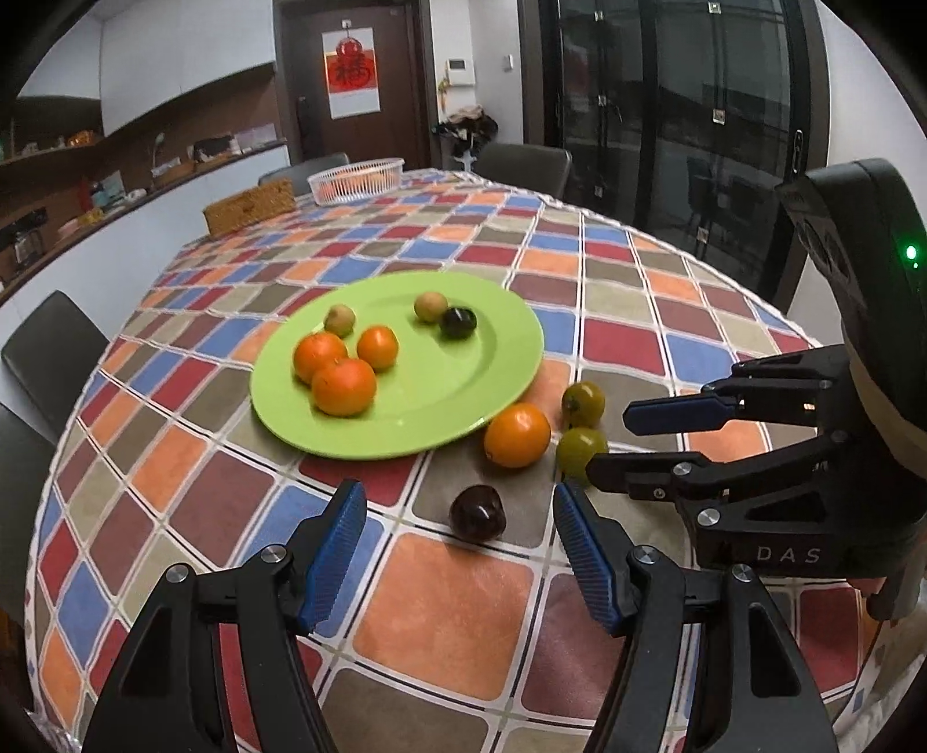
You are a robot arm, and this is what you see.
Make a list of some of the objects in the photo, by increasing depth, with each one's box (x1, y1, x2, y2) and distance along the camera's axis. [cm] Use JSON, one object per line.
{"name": "dark brown round fruit", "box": [450, 485, 506, 543], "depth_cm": 15.1}
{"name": "green round fruit", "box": [561, 381, 605, 427], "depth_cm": 19.6}
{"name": "green plate", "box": [250, 272, 543, 459], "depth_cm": 23.5}
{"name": "dark brown round fruit", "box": [440, 307, 477, 339], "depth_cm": 26.3}
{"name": "light brown round fruit", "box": [324, 304, 356, 338], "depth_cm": 27.7}
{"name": "light brown round fruit", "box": [414, 291, 449, 323], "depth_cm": 28.2}
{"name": "black chair", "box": [473, 142, 572, 199], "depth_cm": 66.4}
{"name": "brown wicker basket", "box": [203, 179, 295, 239], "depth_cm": 70.9}
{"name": "white plastic basket", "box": [308, 158, 404, 206], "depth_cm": 75.9}
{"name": "black chair", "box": [258, 152, 349, 196], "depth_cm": 102.3}

